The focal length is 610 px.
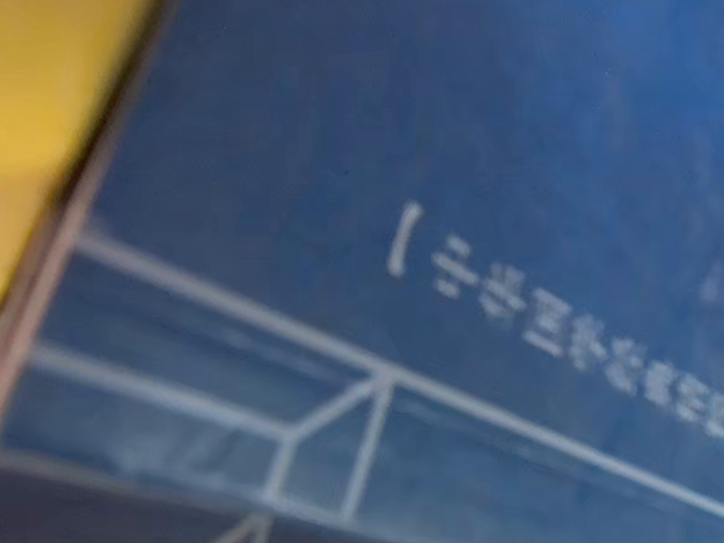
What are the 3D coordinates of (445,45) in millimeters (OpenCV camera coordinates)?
(7, -17, 50)

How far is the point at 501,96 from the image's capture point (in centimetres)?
5.2

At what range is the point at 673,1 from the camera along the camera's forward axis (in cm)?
6.1

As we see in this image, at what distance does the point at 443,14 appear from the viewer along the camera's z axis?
5.0 centimetres

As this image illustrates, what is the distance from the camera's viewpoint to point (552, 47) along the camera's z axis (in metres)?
0.054

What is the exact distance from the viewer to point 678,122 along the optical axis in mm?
63

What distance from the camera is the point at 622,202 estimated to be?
0.059 metres

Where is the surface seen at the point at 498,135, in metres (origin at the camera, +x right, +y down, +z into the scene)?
(0.012, -0.011, 0.053)

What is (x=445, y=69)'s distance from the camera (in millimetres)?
50

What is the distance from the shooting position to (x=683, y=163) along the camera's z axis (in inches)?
2.48

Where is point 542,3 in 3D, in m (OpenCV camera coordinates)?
(0.016, -0.022, 0.053)

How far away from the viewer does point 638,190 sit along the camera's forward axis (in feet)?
0.197
